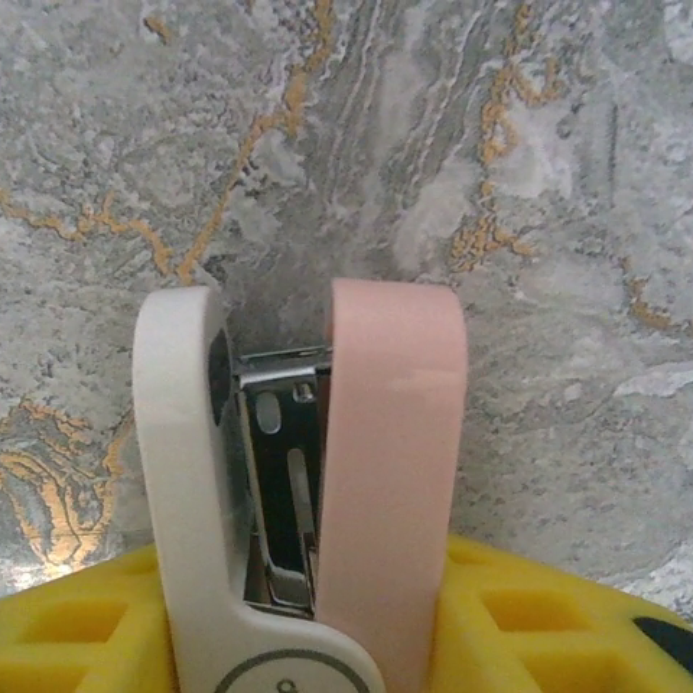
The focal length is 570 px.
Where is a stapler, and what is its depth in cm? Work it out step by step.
Location: (389, 435)
Opposite edges: (147, 486), (451, 486)
Span in pixels = 451 - 147 = 304 px
Physical span ~ 3.5 cm
Depth = focal length * physical span / span in pixels = 570 * 3.5 / 304 = 6.6 cm
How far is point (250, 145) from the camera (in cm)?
8.0
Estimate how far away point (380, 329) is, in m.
0.06
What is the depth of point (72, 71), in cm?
7.8
